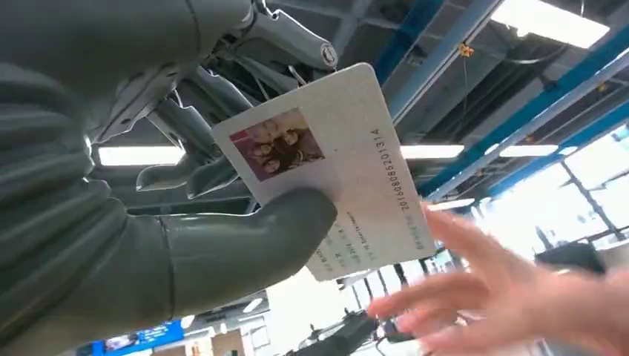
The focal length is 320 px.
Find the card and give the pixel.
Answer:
(334, 171)

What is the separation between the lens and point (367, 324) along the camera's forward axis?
58.5 cm

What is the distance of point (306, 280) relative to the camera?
4038 mm

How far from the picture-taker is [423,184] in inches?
181.43
